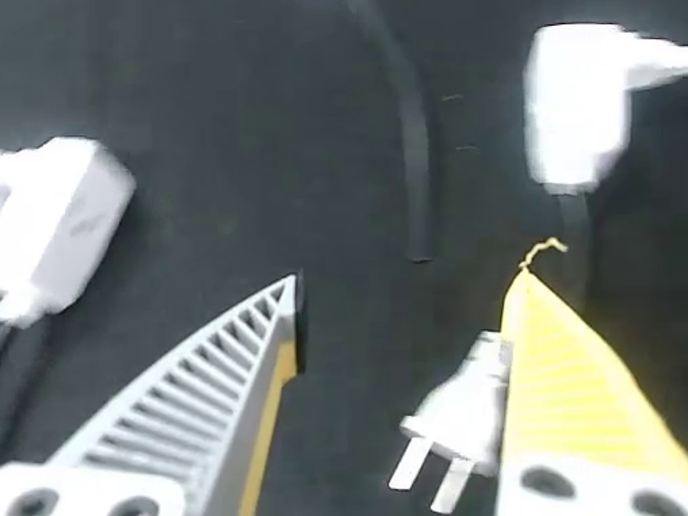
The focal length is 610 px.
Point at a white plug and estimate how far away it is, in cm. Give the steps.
Position in the image: (71, 191)
Edge pixels: (54, 138), (54, 312)
Size in pixels = 312 - 138 = 174 px
True size ≈ 5.8 cm
Distance = focal length * true size / size in pixels = 610 * 5.8 / 174 = 20.3 cm
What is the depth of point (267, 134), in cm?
23.5
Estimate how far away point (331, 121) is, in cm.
23.6
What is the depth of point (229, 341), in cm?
10.3
